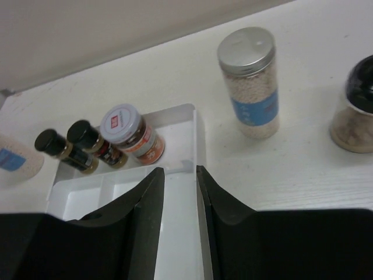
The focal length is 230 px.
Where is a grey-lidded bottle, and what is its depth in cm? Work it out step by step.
Pixel: (252, 81)
Edges: (225, 84), (277, 81)
Size in the image = √((277 − 225)² + (84 − 81)²) = 52 px
Real size ≈ 5.7 cm
Depth = focal length × real size / size in the image = 230 × 5.7 / 52 = 25.2 cm
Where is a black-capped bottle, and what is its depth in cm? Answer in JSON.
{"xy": [356, 110], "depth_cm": 22.7}
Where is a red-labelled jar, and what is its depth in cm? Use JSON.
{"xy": [133, 137], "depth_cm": 32.3}
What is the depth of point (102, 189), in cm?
36.5
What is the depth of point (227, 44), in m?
0.243
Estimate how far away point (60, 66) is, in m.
0.667
